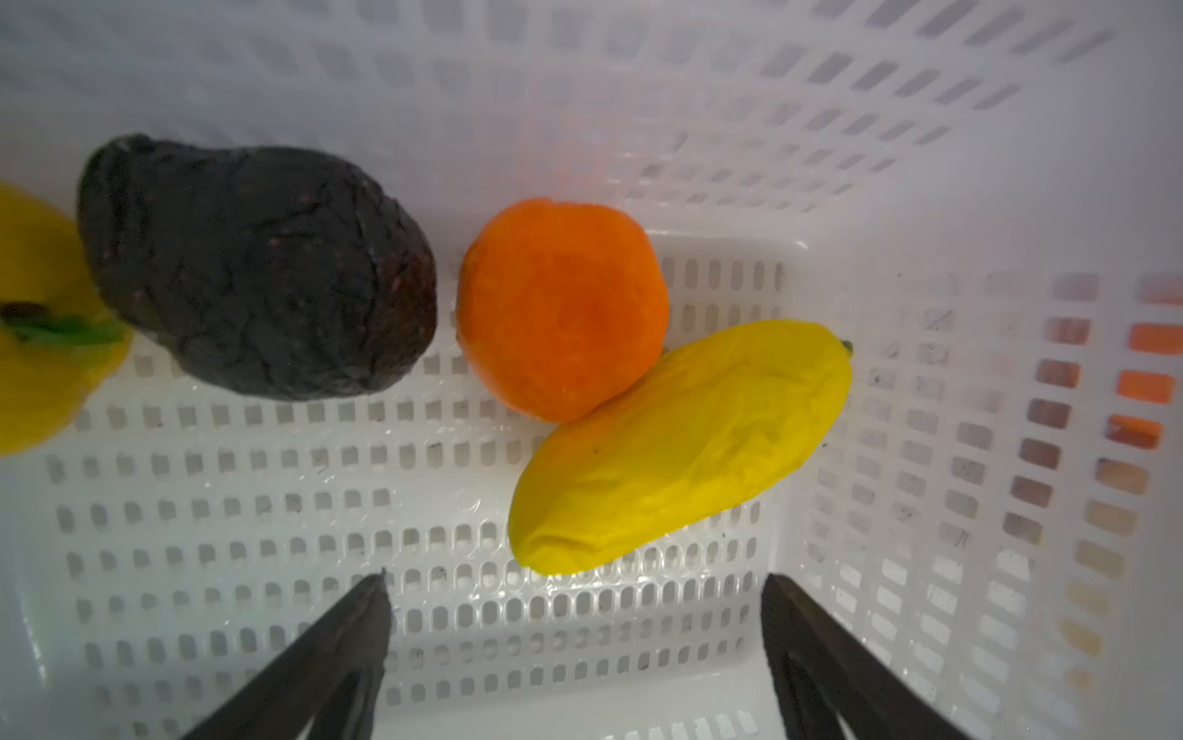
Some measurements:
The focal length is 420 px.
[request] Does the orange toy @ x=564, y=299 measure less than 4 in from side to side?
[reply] Yep
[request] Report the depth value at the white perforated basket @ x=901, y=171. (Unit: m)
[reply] 0.119
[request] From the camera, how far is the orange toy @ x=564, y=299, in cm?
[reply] 10.7
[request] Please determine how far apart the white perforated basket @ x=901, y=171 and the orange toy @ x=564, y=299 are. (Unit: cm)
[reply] 10.4
